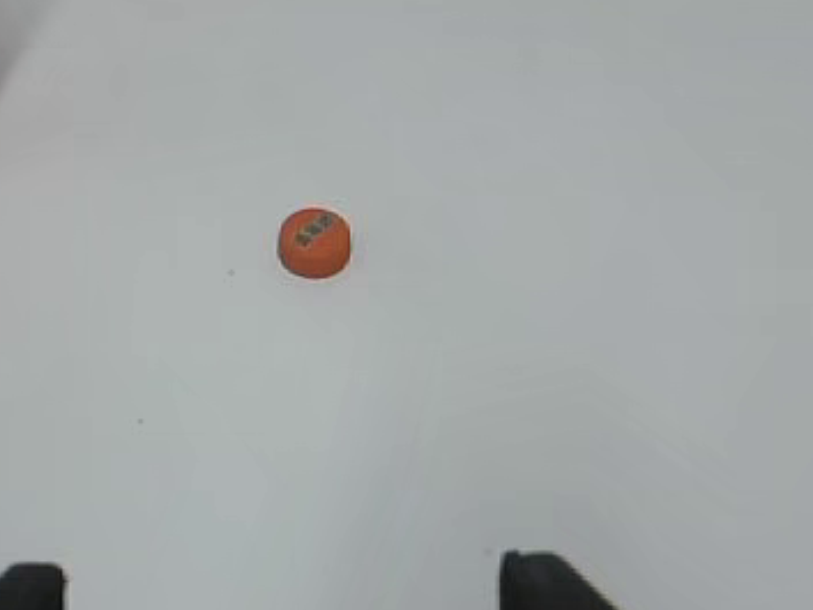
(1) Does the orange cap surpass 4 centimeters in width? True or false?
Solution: false
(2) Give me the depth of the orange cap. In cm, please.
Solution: 43.8 centimeters or so.
